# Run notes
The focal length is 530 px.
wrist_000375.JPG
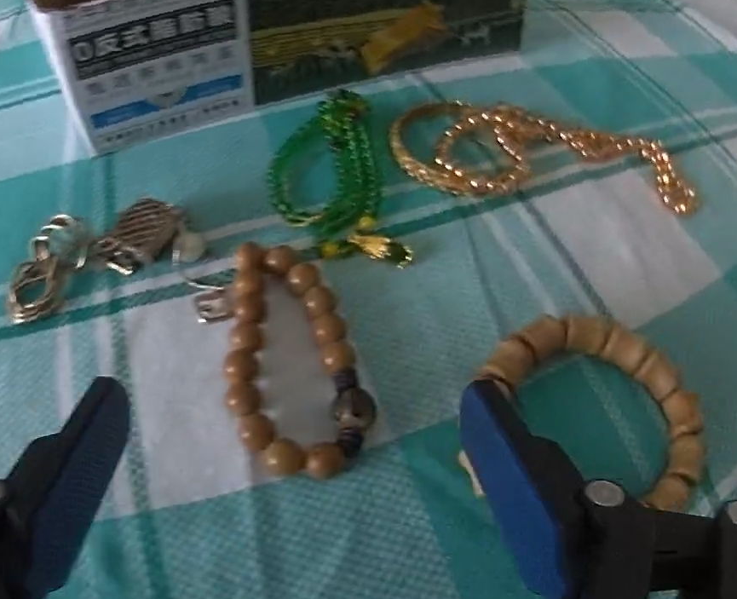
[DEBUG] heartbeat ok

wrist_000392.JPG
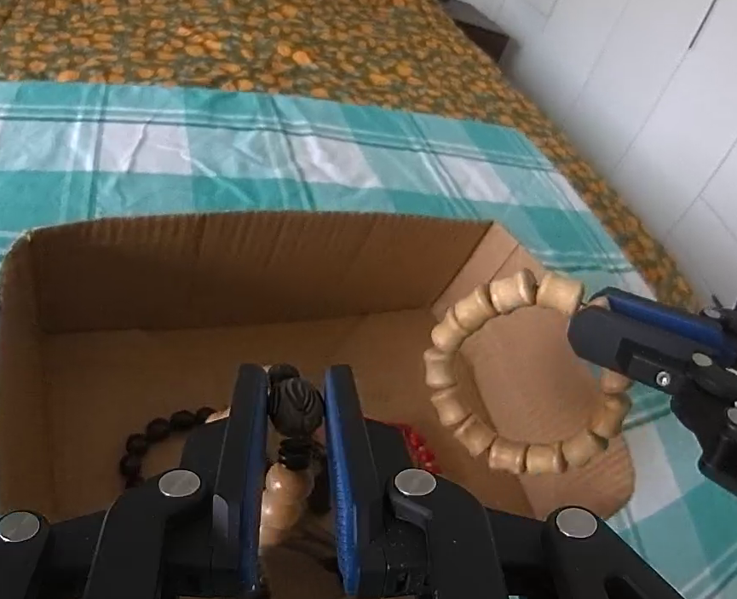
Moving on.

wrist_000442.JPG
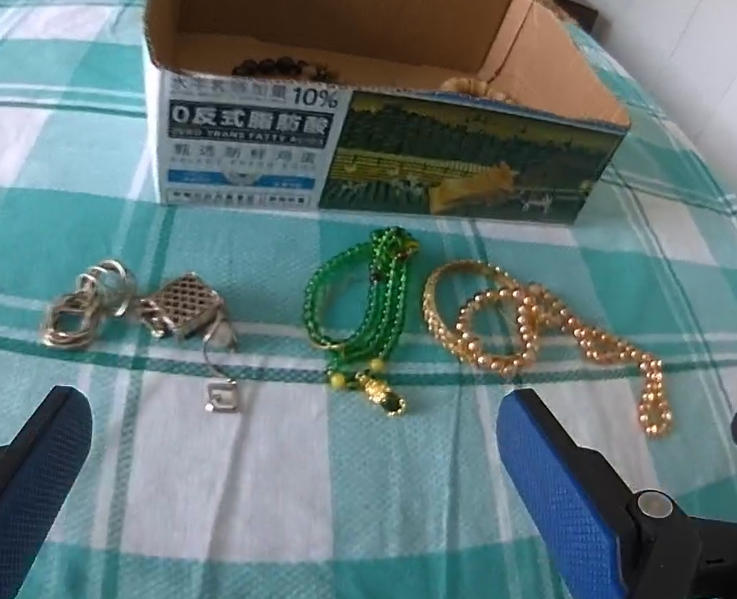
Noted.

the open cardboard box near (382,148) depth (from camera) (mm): 257
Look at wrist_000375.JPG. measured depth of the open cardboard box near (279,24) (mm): 220
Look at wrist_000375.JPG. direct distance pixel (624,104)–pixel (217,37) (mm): 247
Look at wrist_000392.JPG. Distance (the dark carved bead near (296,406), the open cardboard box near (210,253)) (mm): 166
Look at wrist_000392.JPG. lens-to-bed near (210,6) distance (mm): 1323
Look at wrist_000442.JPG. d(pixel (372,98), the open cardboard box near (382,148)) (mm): 32
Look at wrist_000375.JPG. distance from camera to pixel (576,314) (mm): 193
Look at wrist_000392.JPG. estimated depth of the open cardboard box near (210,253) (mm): 263
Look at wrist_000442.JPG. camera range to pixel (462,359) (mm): 252
